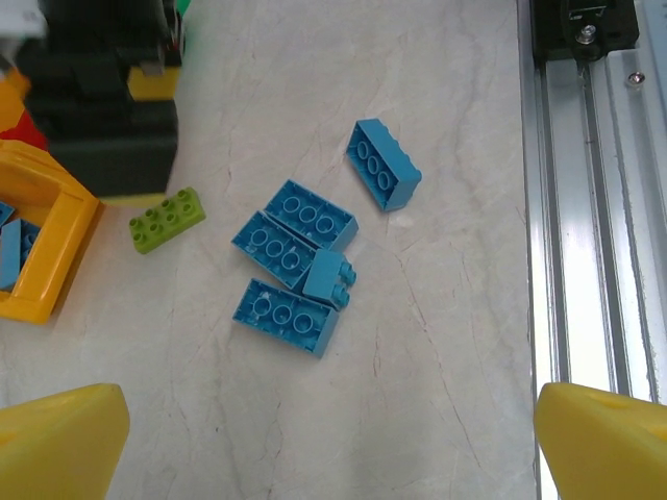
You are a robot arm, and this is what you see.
- With the origin at the lime-green studded brick near x=179, y=213 and x increasing to the right in the image, is the small glossy blue plastic brick near x=293, y=318's x coordinate positive or negative?
- Positive.
- Sweeping a vertical line from the image's left edge toward its right, would it reach the lime-green studded brick near x=179, y=213 before the small glossy blue plastic brick near x=293, y=318?
- Yes.
- Would a line sliding down from the top of the photo reach the small glossy blue plastic brick near x=293, y=318 before the lime-green studded brick near x=179, y=213?
- No.
- Which is nearer to bumping into the top border of the picture: the small glossy blue plastic brick near x=293, y=318 or the lime-green studded brick near x=179, y=213?
- The lime-green studded brick.
